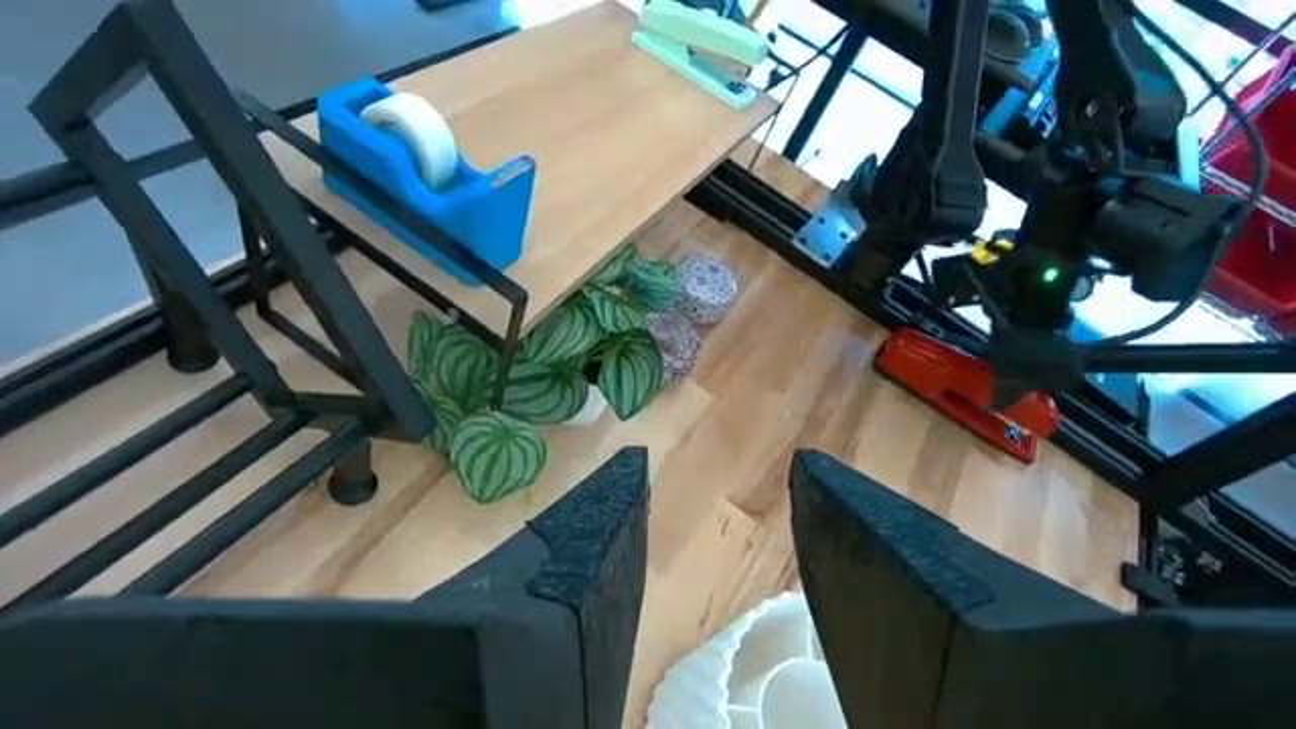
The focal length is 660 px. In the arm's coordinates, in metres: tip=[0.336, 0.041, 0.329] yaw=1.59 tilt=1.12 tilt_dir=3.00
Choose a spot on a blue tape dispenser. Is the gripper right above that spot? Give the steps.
Blue tape dispenser: pixel (385, 130)
Spot straight below the gripper: below the picture
Gap right in the picture ≈ -0.117 m
Gap up in the picture ≈ 0.247 m
Picture right, in the arm's axes = (cos(yaw), sin(yaw)) = (cos(1.59), sin(1.59)) = (-0.019, 1.000)
Picture up, in the arm's axes = (-sin(yaw), cos(yaw)) = (-1.000, -0.019)
Move = gap right × picture right + gap up × picture up = -0.117 × (-0.019, 1.000) + 0.247 × (-1.000, -0.019) = (-0.245, -0.122) m
Target = tip + move = (0.336, 0.041) + (-0.245, -0.122) = (0.091, -0.081) m
Distance to move = √((-0.245)² + (-0.122)²) = 0.274 m
Lined up (within 0.02 m)? 0.274 ≥ 0.02, so no
